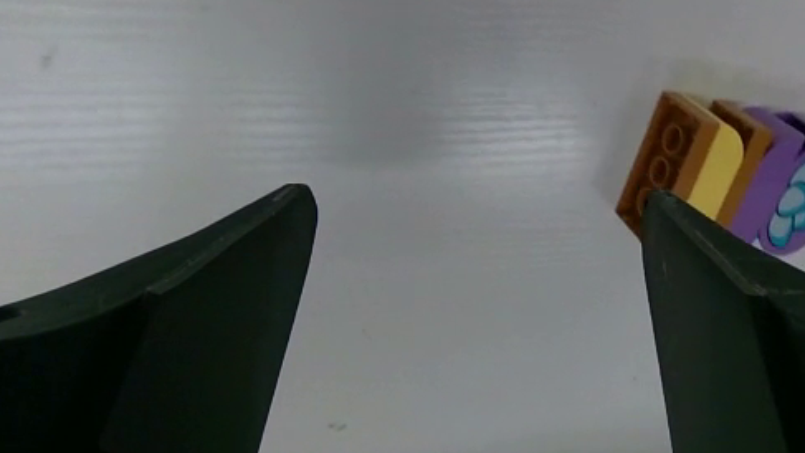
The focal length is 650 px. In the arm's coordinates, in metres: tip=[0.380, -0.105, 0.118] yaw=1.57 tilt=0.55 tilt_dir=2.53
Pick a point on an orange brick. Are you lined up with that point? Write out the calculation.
Orange brick: at (666, 162)
Going straight down, the gripper lands at: (385, 60)
Offset right in the image ~ 0.114 m
Offset up in the image ~ -0.053 m
Image right, in the arm's axes = (cos(yaw), sin(yaw)) = (cos(1.57), sin(1.57)) = (0.001, 1.000)
Image up, in the arm's axes = (-sin(yaw), cos(yaw)) = (-1.000, 0.001)
Move = offset right * image right + offset up * image up = 0.114 * (0.001, 1.000) + (-0.053) * (-1.000, 0.001) = (0.053, 0.114) m
Goal = tip + move = (0.380, -0.105) + (0.053, 0.114) = (0.433, 0.009) m
Distance to move = sqrt(0.053**2 + 0.114**2) = 0.126 m
Lined up (within 0.02 m)? 0.126 >= 0.02, so no
